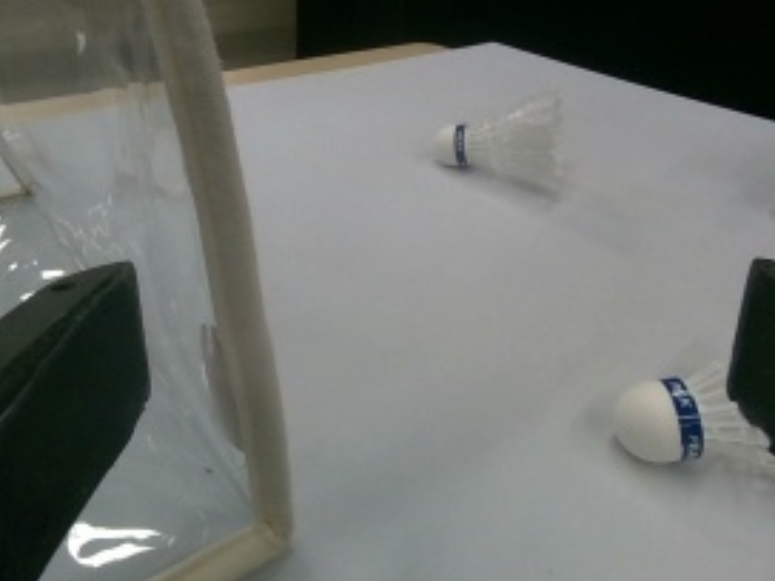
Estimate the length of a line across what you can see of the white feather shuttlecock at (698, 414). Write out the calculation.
Real size ≈ 2.8 cm
Opposite edges: (697, 456), (701, 368)
Size in pixels = √((701 - 697)² + (456 - 368)²) = 88 px
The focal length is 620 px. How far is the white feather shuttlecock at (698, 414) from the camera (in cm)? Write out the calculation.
Distance = focal length × real size / size in pixels = 620 × 2.8 / 88 = 19.7 cm
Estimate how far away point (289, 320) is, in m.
0.249
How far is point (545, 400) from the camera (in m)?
0.222
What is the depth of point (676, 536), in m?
0.178
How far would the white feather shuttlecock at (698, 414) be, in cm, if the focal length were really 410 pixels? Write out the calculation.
Distance = focal length × real size / size in pixels = 410 × 2.8 / 88 = 13.0 cm
